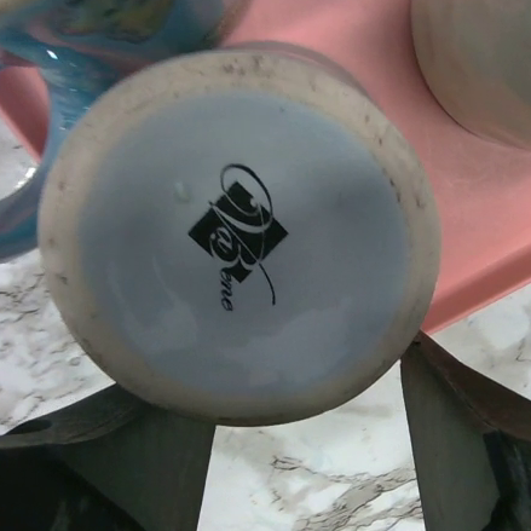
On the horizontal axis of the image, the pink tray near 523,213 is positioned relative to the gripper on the right.
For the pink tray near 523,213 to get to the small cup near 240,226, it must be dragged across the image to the left.
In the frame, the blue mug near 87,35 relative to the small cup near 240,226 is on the left.
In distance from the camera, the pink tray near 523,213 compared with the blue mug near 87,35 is farther.
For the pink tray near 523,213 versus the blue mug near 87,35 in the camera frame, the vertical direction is down.
